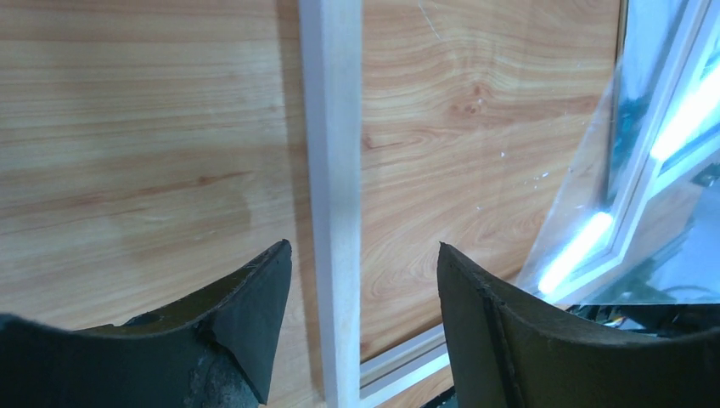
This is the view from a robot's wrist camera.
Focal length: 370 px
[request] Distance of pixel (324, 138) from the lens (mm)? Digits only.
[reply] 142
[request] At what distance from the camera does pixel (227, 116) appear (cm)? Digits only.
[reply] 13.6
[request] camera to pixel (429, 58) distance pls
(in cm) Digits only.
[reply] 18.0
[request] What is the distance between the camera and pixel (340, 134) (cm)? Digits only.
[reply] 14.3
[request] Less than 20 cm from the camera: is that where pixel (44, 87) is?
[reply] yes
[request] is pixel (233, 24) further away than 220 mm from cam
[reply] no
